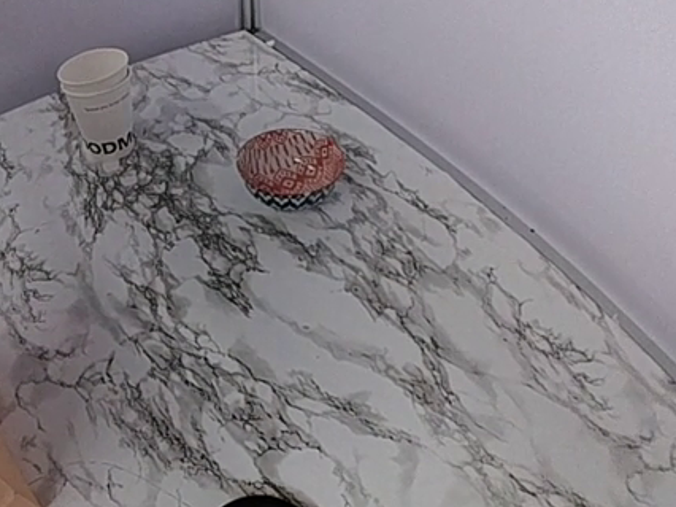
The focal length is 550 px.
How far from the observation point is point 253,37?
91.5cm

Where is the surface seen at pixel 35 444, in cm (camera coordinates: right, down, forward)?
(-25.6, 16.2, 39.7)

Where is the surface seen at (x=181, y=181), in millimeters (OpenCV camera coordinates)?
(-186, -87, 636)

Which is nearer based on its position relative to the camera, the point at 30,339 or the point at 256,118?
the point at 30,339

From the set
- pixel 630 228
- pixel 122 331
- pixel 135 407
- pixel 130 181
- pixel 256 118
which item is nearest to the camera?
pixel 135 407

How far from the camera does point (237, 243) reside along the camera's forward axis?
1.878 feet

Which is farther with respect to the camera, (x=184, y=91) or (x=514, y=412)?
(x=184, y=91)

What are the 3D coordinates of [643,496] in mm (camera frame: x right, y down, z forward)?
(282, 213, 411)

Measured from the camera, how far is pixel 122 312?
0.501 m

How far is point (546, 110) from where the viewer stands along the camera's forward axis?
558mm

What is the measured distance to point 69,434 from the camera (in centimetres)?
40.8

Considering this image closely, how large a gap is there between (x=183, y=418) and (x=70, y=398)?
0.351 feet

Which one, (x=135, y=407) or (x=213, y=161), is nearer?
(x=135, y=407)

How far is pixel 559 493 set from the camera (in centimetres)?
41.3

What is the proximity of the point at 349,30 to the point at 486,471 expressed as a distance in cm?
62.1

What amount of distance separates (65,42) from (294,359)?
665 mm

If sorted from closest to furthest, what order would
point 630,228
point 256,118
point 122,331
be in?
point 122,331 < point 630,228 < point 256,118

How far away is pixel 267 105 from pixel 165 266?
0.320 meters

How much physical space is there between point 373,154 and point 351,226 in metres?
0.138

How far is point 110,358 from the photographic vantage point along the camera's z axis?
46.4 cm

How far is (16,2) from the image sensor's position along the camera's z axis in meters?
0.676

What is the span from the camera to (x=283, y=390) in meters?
0.461

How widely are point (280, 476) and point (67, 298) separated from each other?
0.924 feet
